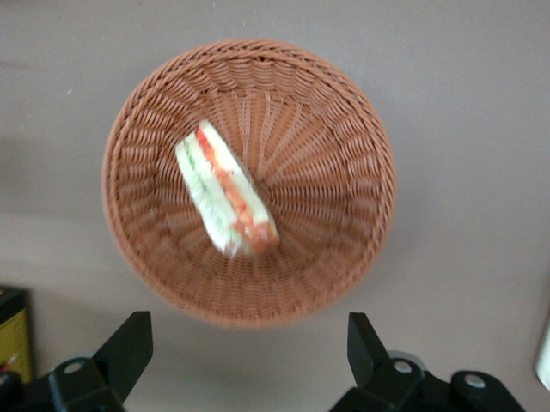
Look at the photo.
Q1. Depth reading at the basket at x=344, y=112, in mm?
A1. 329 mm

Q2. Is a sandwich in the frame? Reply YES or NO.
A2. YES

